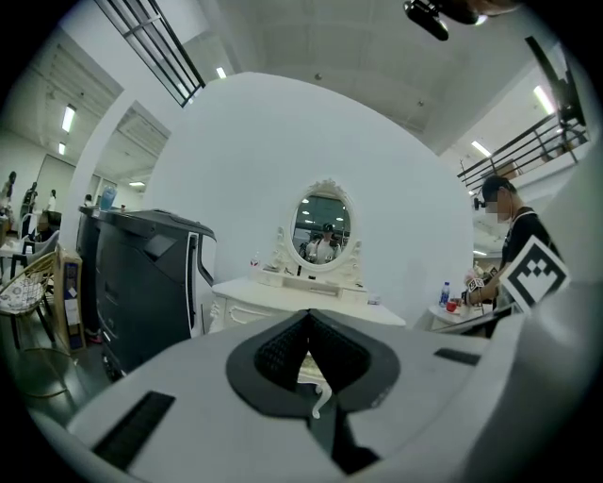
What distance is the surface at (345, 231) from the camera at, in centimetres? 103.4 cm or so.
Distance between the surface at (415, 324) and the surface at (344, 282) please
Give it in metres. Straight line: 0.803 m.
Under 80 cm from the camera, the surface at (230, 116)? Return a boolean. False
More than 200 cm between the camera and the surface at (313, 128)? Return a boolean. False
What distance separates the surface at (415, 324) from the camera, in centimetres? I'd estimate 93.5 cm.
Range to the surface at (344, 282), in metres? 0.942 m from the camera.
